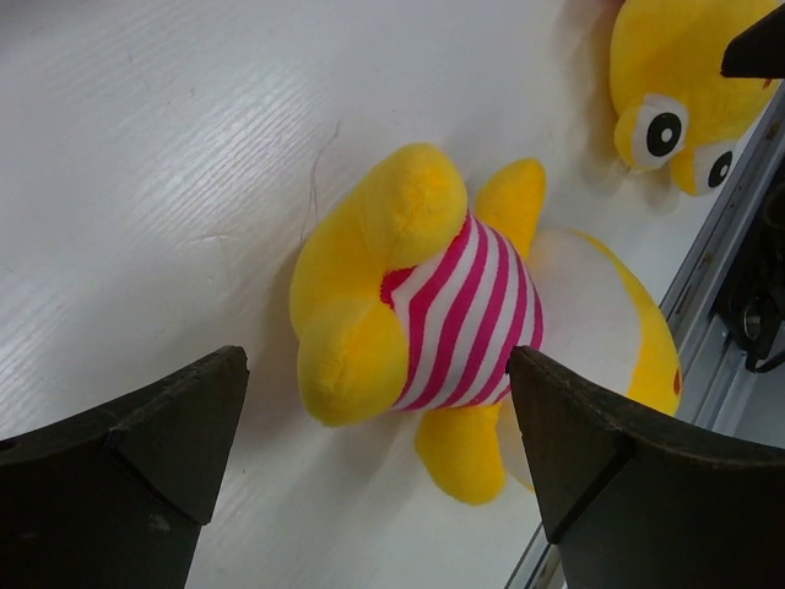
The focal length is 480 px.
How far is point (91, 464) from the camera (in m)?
0.074
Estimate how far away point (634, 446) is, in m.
0.073
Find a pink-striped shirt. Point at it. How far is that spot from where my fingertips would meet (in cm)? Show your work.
Where the fingertips would meet: pixel (377, 353), depth ≈ 14.9 cm
Pink-striped shirt: pixel (467, 306), depth ≈ 16.2 cm
Ahead = object depth − fingertip depth = 16.2 − 14.9 = 1.3 cm
Right of the fingertips ≈ 3.0 cm
Down from the fingertips ≈ -1.5 cm
Total distance = √(ahead² + right² + down²) = √(1.3² + 3.0² + (-1.5)²) = 3.6 cm
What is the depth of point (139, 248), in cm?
17.5
